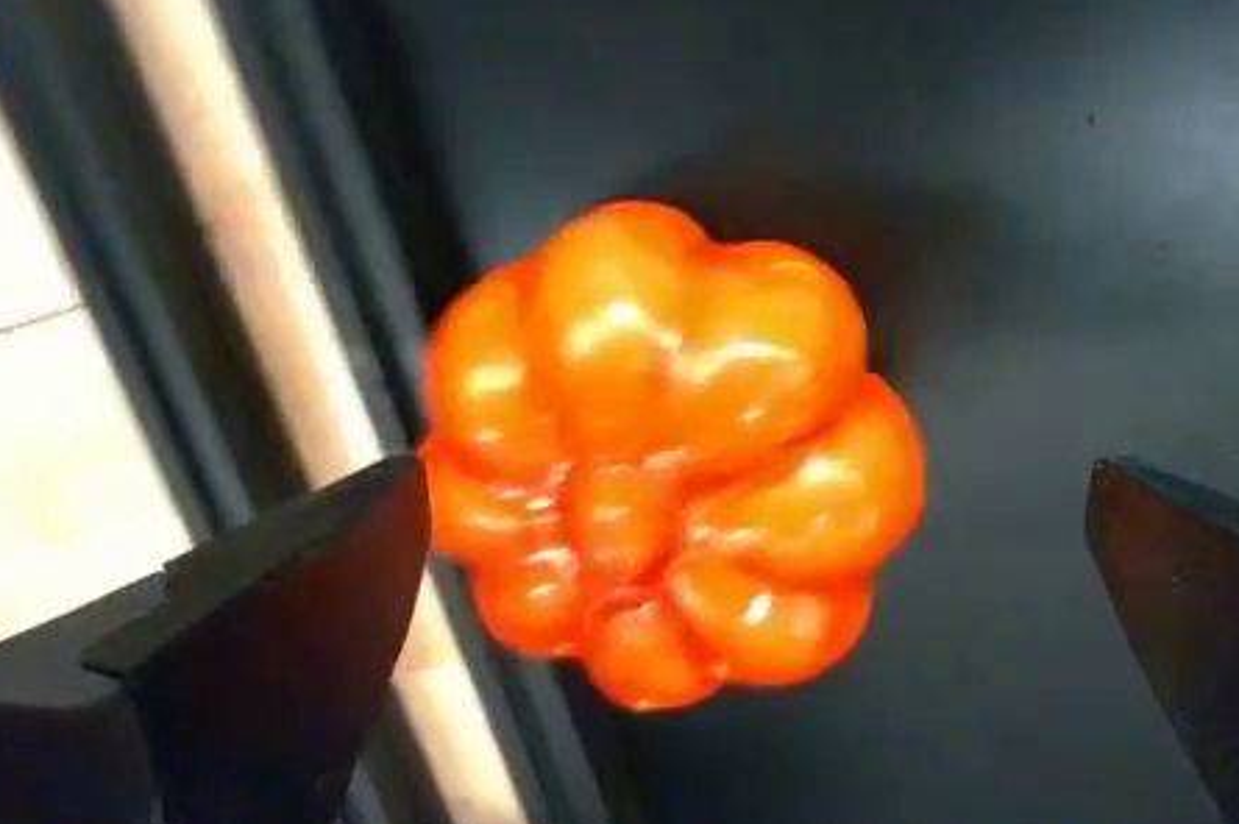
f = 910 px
[INFO] estimated width of the orange pumpkin seen at (672,449) (cm): 6.7
